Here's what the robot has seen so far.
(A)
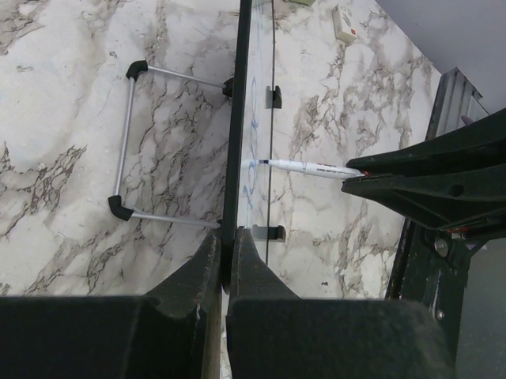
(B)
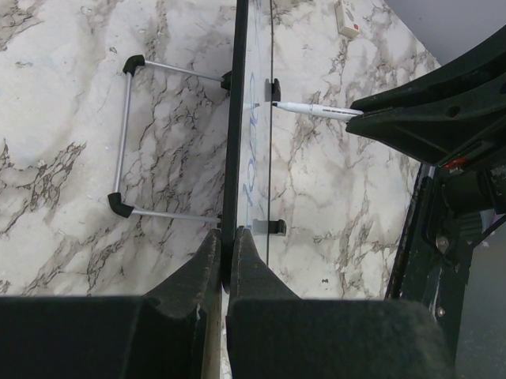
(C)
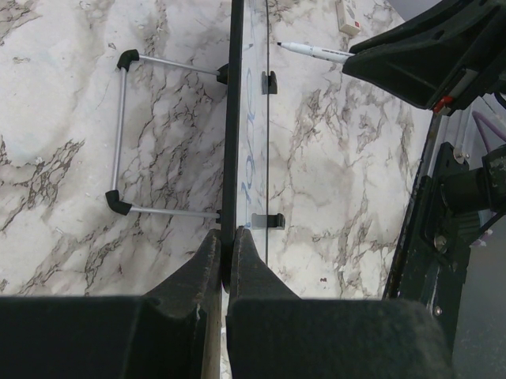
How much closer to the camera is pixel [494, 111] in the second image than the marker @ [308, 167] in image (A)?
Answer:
2.0 in
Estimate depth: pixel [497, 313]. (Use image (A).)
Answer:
~21.3 in
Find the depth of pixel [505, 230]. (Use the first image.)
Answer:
~8.5 in
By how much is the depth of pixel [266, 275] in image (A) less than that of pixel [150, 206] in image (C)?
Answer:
8.5 in
